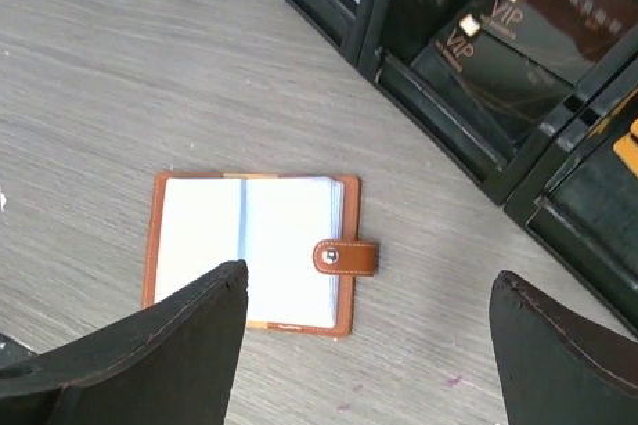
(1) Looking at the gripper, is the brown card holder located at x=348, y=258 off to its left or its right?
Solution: I'm going with left.
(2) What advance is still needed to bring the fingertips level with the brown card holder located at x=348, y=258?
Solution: 10.7 centimeters forward.
